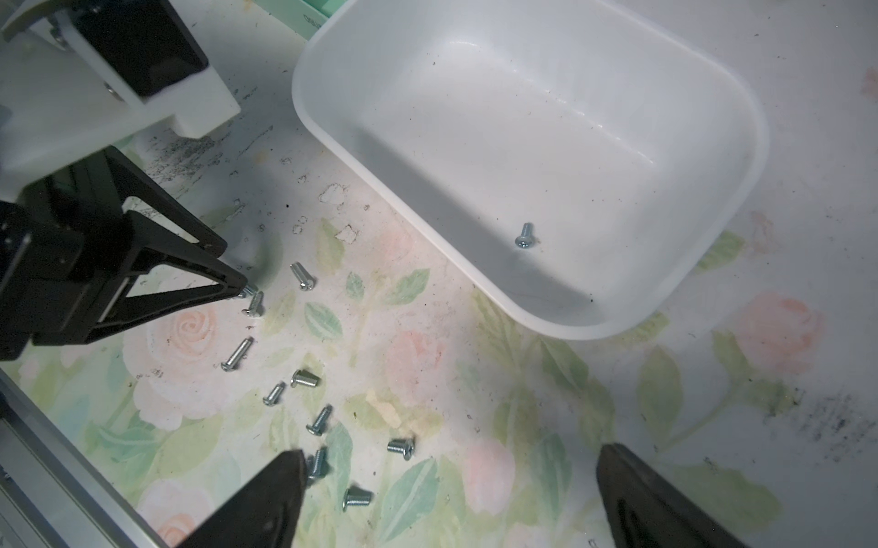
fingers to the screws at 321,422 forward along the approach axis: 82 mm.
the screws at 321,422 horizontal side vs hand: Left.
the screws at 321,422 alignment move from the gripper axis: 81 mm left, 82 mm down.
